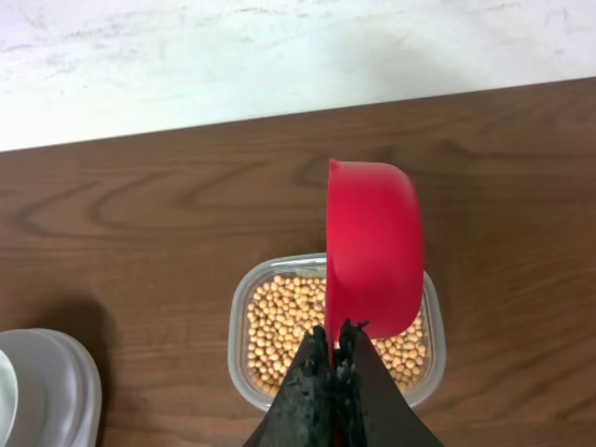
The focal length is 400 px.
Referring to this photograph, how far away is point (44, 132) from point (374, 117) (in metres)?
0.394

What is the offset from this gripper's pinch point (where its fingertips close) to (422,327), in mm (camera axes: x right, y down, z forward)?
(91, 46, 212)

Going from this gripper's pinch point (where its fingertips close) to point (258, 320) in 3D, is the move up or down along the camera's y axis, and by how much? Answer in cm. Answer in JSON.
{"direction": "down", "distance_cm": 4.4}

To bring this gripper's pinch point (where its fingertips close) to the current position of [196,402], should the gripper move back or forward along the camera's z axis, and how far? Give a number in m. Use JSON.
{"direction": "forward", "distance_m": 0.267}

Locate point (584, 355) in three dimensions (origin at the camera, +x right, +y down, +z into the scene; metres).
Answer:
(0.243, 0.112, 0.325)

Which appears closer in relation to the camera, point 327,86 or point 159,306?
point 159,306

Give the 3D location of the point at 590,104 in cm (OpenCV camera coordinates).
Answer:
(33.6, -13.6, 43.7)

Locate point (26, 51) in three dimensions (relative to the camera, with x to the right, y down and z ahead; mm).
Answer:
(-257, -164, 397)

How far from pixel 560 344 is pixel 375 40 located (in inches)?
13.18

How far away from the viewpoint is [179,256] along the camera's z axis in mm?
429

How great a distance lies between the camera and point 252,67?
429mm

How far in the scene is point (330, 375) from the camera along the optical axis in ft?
0.254

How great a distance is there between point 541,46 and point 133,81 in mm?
441

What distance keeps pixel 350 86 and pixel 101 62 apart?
10.30 inches

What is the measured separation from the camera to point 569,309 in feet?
1.125

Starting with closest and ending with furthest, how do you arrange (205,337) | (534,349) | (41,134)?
1. (534,349)
2. (205,337)
3. (41,134)

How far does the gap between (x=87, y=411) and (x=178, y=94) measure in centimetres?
32.5

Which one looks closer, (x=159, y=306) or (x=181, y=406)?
(x=181, y=406)

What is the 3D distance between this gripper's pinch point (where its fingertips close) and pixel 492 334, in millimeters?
307

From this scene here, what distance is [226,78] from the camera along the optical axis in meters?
0.440

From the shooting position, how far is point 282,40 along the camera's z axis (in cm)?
40.1

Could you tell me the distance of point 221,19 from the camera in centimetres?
37.9

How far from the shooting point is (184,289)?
41.1 cm

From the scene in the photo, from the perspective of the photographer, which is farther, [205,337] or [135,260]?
[135,260]

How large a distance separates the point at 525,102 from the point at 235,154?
345 mm

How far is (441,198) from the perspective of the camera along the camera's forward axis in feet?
1.355

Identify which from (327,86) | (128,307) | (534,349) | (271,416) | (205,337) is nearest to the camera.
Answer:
(271,416)
